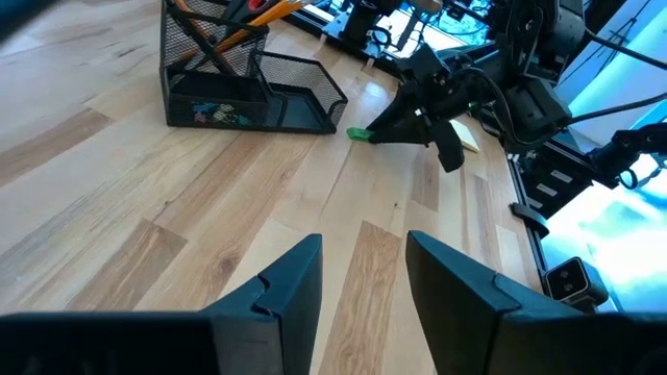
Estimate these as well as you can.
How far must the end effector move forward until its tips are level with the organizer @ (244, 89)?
Roughly 342 mm ahead of the tips.
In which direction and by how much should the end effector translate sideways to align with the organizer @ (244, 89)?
Close to 126 mm to the left.
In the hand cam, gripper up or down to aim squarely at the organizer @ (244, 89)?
Camera frame says up.
